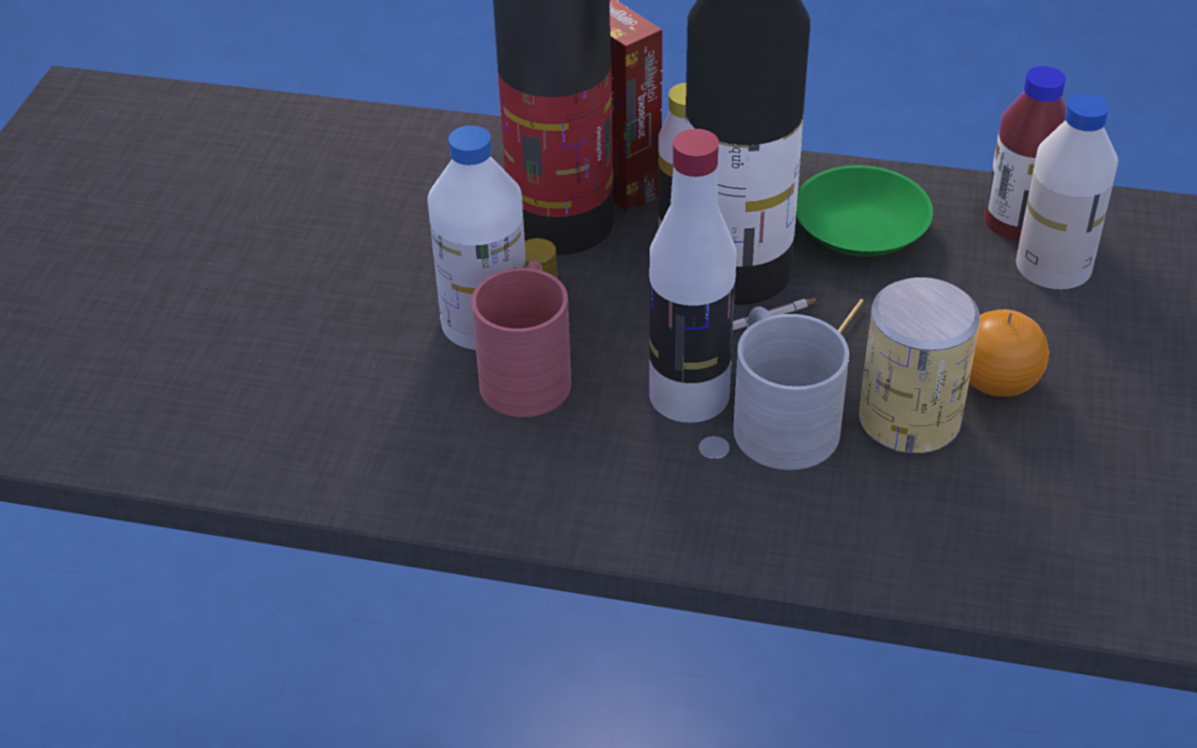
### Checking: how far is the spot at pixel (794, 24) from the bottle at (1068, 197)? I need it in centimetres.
Roughly 26 cm.

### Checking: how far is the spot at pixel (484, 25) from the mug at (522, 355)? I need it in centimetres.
Roughly 165 cm.

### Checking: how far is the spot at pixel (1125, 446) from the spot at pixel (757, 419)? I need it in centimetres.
Roughly 27 cm.

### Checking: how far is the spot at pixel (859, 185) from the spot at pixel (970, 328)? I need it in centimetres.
Roughly 30 cm.

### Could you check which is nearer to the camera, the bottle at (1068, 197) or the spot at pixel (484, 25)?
The bottle at (1068, 197).

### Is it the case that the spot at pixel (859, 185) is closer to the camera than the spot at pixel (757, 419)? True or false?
False.

